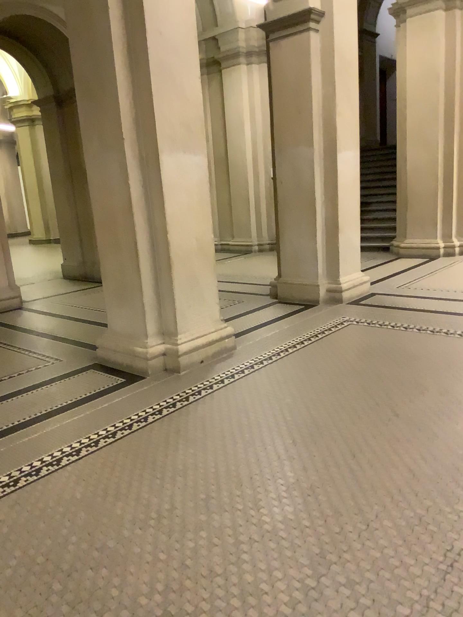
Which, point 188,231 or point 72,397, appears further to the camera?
point 188,231

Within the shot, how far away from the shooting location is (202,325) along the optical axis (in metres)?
4.43

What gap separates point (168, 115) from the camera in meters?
3.93

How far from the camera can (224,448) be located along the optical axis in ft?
9.50

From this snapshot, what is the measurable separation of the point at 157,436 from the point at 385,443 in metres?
1.34

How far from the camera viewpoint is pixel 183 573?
6.42ft

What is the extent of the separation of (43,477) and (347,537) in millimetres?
1622

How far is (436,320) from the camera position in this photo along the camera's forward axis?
487 centimetres

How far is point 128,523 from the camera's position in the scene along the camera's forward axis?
229cm

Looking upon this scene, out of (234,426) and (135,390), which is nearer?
(234,426)

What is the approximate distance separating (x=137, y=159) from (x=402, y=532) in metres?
3.07

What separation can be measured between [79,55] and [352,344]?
3.27 meters

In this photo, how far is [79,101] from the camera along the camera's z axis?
4.14 meters

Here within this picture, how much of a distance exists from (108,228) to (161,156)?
0.75 m

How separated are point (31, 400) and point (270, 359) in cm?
191

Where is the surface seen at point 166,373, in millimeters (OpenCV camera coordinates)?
(-523, 587, 4172)

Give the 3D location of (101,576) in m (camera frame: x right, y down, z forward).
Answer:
(-0.50, 1.06, 1.98)

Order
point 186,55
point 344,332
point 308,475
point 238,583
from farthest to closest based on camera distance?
point 344,332
point 186,55
point 308,475
point 238,583

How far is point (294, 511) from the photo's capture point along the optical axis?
7.50 ft

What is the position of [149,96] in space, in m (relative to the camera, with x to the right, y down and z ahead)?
(-0.61, -1.56, 3.87)

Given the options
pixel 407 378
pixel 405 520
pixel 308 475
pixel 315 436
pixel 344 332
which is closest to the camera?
pixel 405 520

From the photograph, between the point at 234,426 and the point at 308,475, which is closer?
the point at 308,475

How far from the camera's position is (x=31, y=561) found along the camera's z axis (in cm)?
208
